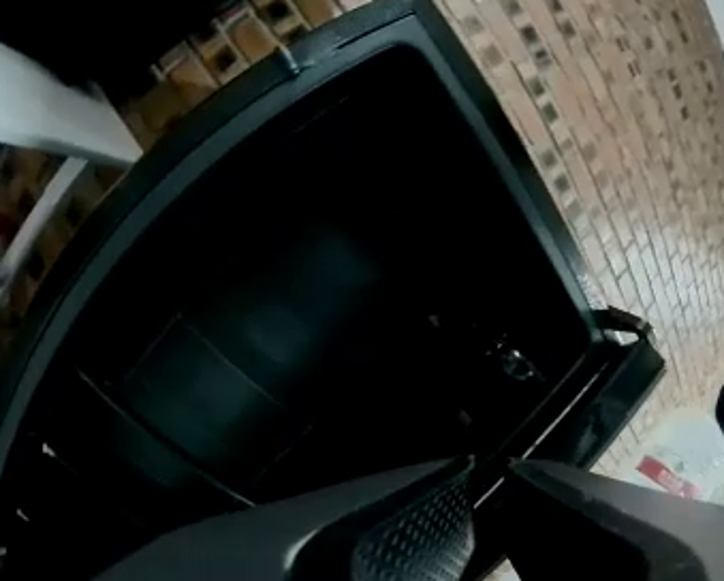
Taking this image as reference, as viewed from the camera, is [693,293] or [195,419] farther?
[693,293]

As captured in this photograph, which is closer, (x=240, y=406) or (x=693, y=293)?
(x=240, y=406)

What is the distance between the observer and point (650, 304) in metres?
0.689

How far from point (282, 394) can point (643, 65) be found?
1.142 m

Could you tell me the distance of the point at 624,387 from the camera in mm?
215

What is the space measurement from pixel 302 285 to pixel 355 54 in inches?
14.21

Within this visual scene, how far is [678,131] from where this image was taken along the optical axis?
58.4cm

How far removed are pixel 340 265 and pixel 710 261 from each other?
4.124 feet

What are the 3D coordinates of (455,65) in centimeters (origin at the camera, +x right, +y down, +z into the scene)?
(5.2, -15.4, 19.0)

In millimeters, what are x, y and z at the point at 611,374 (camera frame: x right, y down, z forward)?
(221, 79, 226)

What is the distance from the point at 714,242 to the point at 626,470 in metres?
0.900

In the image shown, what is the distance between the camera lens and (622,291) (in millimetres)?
664

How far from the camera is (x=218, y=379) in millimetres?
517

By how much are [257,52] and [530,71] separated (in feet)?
1.671

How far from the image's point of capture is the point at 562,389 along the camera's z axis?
249 mm

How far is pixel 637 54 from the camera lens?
1.741ft

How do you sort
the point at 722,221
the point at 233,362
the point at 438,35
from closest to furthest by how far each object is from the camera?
the point at 438,35
the point at 233,362
the point at 722,221

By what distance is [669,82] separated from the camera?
55.1 centimetres

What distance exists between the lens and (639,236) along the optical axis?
2.090 ft

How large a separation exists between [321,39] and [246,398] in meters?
0.497

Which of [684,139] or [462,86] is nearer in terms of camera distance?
[462,86]

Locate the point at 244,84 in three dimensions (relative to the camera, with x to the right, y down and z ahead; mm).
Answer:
(-74, -116, 179)

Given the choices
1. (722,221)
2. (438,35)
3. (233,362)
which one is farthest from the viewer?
(722,221)
